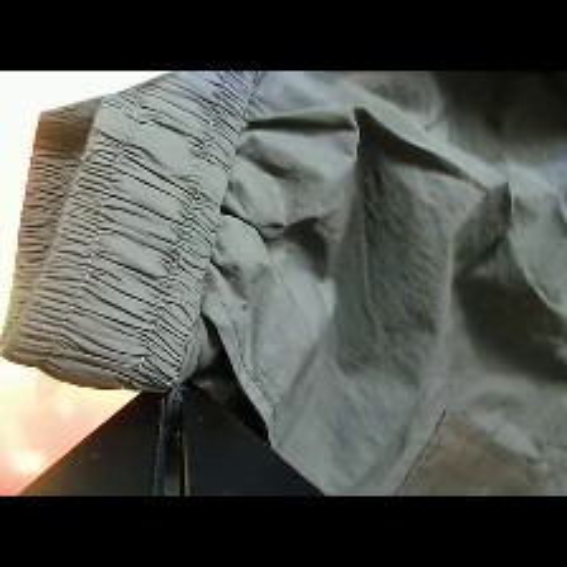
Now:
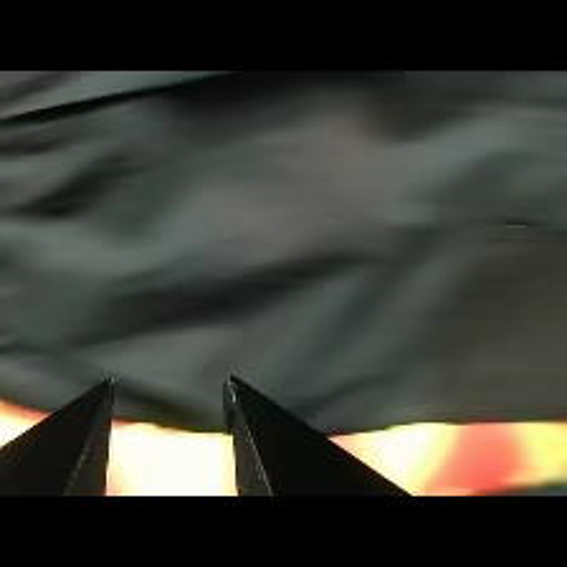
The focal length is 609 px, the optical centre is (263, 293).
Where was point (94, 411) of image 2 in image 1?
on the gripper
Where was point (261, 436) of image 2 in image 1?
on the gripper
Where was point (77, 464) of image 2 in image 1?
on the gripper
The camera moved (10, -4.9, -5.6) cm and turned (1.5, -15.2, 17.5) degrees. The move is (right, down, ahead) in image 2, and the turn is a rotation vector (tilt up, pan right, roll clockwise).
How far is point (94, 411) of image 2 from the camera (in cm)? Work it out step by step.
In image 1: it moves with the camera, so can't triangulate
Depth ≈ 13.4 cm
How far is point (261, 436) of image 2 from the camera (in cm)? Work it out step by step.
In image 1: it moves with the camera, so can't triangulate
Depth ≈ 12.5 cm
